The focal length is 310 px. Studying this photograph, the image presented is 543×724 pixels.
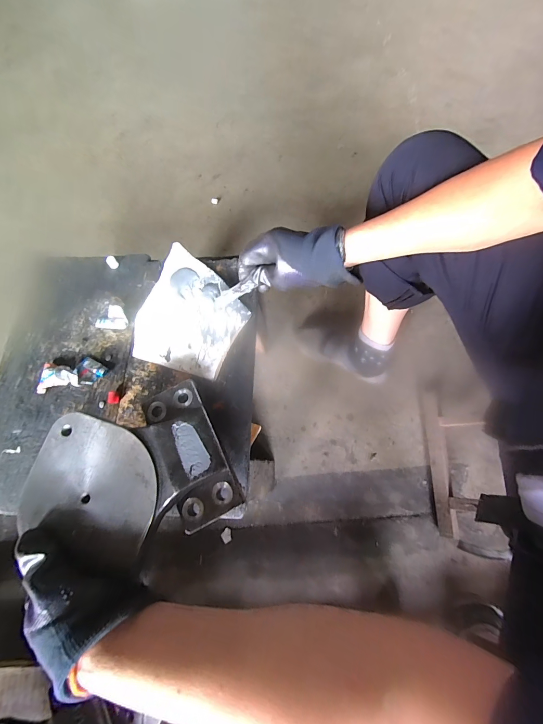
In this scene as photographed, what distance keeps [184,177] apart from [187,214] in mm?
142

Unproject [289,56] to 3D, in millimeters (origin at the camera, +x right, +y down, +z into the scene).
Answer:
(68, -1121, 1101)

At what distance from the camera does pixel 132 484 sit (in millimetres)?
290

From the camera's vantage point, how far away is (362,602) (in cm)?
55.5

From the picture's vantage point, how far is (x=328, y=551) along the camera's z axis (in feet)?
1.967

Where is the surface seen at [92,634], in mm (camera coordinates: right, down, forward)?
(-123, 186, 218)

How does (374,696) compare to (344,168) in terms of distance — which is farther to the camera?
(344,168)

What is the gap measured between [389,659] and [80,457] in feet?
0.946

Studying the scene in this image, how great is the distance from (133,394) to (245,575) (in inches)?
17.09

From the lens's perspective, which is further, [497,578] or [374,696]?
[497,578]

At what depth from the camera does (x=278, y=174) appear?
89.5cm

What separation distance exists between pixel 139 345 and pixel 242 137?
894mm

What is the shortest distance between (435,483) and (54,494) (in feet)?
2.049

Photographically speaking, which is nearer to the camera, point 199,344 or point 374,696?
point 374,696

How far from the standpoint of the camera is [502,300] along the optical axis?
0.356 meters

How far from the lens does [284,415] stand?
27.14 inches

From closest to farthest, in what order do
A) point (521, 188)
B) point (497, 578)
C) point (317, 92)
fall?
point (521, 188) → point (497, 578) → point (317, 92)

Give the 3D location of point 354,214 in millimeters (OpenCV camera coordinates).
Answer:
(216, -385, 788)

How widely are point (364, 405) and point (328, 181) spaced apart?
2.098ft

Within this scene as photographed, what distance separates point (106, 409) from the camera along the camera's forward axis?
1.294 feet

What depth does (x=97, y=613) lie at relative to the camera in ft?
0.751

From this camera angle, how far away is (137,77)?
40.99 inches

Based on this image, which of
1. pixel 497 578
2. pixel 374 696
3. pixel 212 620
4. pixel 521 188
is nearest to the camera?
pixel 374 696
